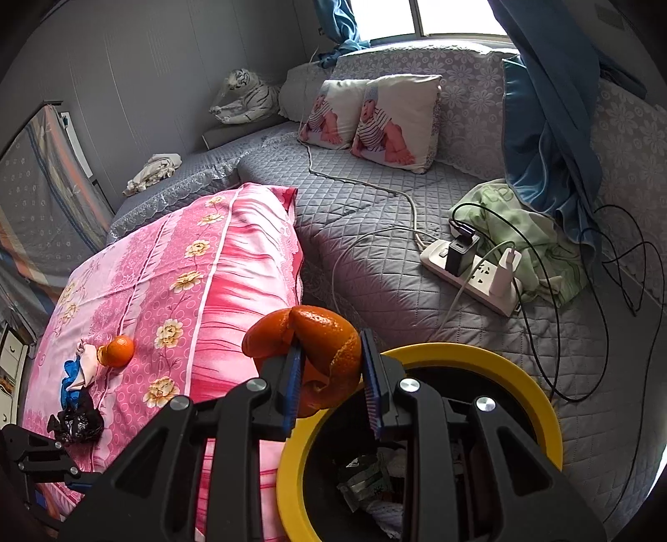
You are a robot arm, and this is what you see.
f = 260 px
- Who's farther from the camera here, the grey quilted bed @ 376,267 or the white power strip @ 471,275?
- The grey quilted bed.
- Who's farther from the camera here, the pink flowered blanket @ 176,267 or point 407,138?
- Point 407,138.
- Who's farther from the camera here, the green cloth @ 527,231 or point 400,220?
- Point 400,220.
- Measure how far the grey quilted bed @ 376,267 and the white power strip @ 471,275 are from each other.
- 18 cm.
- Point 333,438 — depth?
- 23 cm.
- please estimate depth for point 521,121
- 45 cm.
